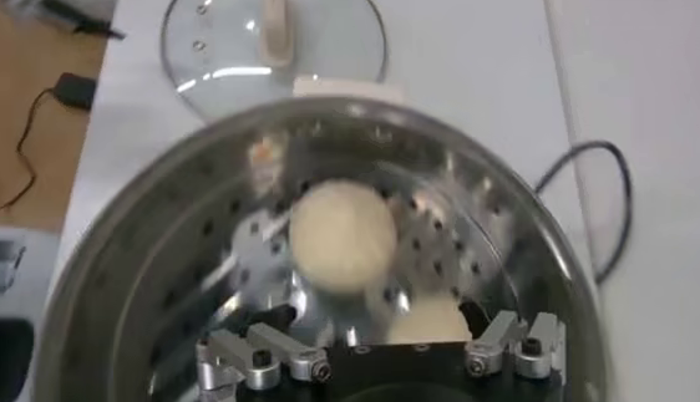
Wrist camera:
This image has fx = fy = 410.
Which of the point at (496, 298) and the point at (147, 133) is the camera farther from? the point at (147, 133)
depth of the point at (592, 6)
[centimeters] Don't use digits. sixty centimetres
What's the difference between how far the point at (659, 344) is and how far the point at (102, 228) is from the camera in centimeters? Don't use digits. twenty-two centimetres
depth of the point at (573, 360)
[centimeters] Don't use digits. twenty-three centimetres
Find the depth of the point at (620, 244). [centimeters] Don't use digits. forty-eight centimetres
